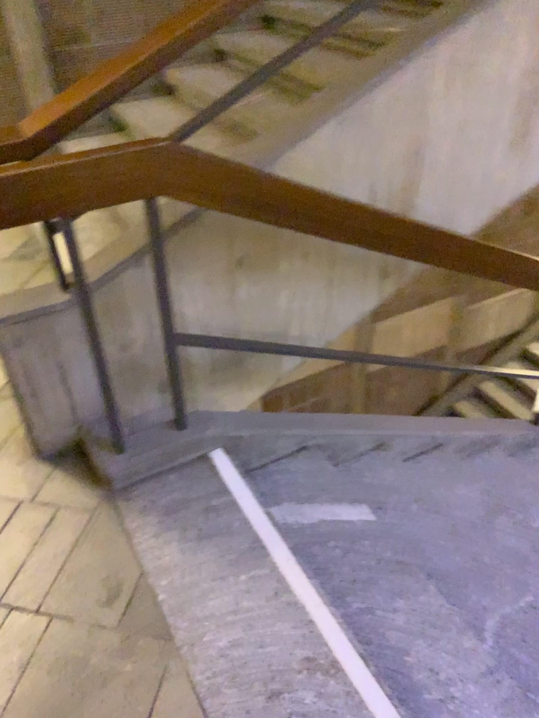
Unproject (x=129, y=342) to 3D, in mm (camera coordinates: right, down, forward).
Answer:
(-410, -27, 1771)

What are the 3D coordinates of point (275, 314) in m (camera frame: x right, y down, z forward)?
(0.02, -0.12, 1.99)

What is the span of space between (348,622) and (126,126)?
108 inches

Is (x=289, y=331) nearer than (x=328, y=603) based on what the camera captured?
No

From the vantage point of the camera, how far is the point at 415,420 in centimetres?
245

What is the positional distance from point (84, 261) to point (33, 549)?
2.62ft

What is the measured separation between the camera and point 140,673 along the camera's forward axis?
1314mm

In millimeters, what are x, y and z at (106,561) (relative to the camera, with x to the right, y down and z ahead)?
(-415, 538, 1541)

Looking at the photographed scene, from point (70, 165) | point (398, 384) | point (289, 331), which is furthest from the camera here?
point (398, 384)

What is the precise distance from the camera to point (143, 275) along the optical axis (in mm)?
1672

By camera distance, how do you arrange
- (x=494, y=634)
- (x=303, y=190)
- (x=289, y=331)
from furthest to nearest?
(x=289, y=331)
(x=494, y=634)
(x=303, y=190)

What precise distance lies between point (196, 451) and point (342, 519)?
488 millimetres

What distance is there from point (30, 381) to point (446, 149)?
1482 millimetres

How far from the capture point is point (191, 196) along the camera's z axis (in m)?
1.41

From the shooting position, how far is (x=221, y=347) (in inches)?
72.9

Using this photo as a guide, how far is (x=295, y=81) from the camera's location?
9.45 ft

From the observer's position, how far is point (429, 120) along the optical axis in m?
1.87

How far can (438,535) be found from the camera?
198cm

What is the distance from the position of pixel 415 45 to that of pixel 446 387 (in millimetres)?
1318

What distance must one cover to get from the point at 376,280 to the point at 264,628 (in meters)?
1.24

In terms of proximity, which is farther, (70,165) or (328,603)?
(328,603)

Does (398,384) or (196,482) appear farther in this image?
(398,384)

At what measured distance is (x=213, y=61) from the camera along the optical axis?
3.24m
